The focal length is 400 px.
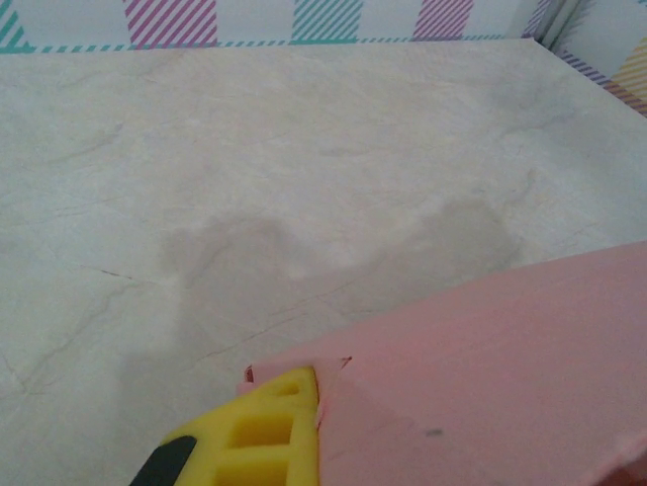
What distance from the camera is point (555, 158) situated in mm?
377

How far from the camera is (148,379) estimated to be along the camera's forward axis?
189 mm

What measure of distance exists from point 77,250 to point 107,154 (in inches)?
3.43

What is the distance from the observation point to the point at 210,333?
209 mm

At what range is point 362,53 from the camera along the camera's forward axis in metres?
0.450

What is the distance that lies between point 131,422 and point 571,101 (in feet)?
1.772

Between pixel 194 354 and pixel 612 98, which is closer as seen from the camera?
pixel 194 354

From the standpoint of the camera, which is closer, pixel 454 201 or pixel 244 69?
pixel 454 201

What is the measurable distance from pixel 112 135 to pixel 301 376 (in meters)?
0.279

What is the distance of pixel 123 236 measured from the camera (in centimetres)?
23.8

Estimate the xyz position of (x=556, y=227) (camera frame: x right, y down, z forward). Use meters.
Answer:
(0.189, -0.013, 0.312)

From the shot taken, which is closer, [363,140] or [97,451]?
[97,451]

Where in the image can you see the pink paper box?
(485, 375)

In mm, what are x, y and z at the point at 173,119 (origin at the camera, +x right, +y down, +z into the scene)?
(-116, -100, 318)

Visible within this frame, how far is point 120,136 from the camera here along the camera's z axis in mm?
295

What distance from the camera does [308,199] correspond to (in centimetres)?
28.5

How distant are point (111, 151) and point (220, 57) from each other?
17.0 centimetres

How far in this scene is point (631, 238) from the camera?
320 mm
